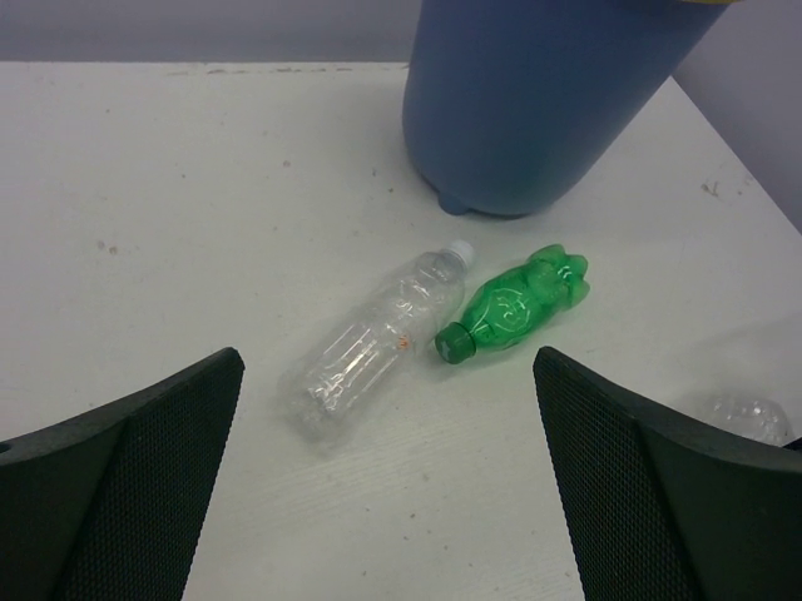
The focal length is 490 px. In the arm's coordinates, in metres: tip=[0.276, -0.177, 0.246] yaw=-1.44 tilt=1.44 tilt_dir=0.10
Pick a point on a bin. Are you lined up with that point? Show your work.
Bin: at (539, 100)
Where the gripper would land if lowered vertically: (321, 523)
Offset right in the image ≈ 0.124 m
Offset up in the image ≈ 0.270 m
Image right, in the arm's axes = (cos(yaw), sin(yaw)) = (cos(-1.44), sin(-1.44)) = (0.130, -0.991)
Image up, in the arm's axes = (-sin(yaw), cos(yaw)) = (0.991, 0.130)
Move = offset right * image right + offset up * image up = 0.124 * (0.130, -0.991) + 0.270 * (0.991, 0.130) = (0.284, -0.088) m
Goal = tip + move = (0.276, -0.177) + (0.284, -0.088) = (0.560, -0.265) m
Length of the move = sqrt(0.284^2 + (-0.088)^2) = 0.297 m
Lined up (within 0.02 m)? 0.297 >= 0.02, so no
